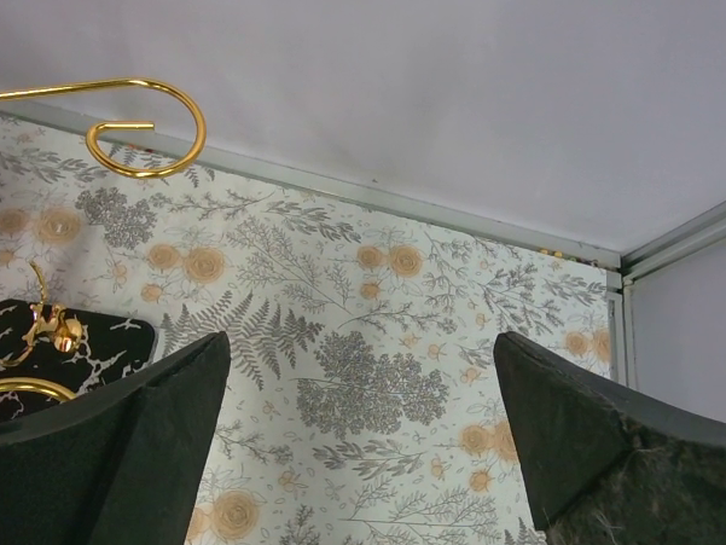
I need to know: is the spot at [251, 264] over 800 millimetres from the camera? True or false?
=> false
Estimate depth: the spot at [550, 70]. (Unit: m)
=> about 0.378 metres
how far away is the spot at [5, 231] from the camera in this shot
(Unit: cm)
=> about 45.5 centimetres
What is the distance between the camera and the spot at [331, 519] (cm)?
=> about 42.2 centimetres
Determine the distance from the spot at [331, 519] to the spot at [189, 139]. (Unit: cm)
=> about 42.6 centimetres
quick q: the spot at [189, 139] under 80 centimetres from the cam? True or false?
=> true
